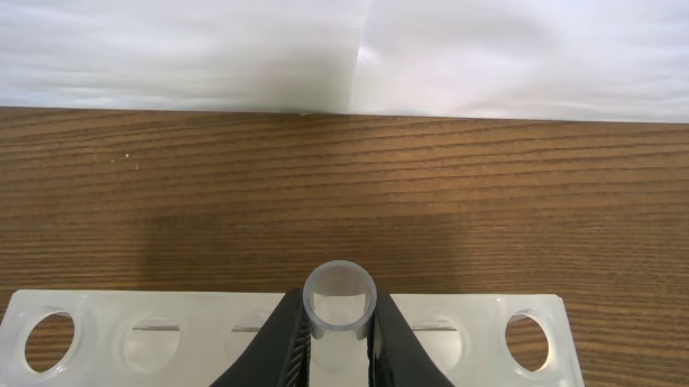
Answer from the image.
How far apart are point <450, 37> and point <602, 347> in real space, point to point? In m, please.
0.195 m
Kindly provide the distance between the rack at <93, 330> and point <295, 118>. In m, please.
0.183 m
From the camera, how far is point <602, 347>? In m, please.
0.207 m
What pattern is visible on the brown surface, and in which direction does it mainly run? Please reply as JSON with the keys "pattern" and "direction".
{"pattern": "wood grain", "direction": "horizontal"}
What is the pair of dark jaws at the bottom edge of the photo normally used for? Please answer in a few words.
Gripping and holding objects.
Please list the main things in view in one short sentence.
The photo shows a clear round-topped object between dark gripper jaws, a white plastic piece with round openings, a brown wooden surface and a white sheet.
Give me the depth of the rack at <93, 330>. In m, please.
0.108 m
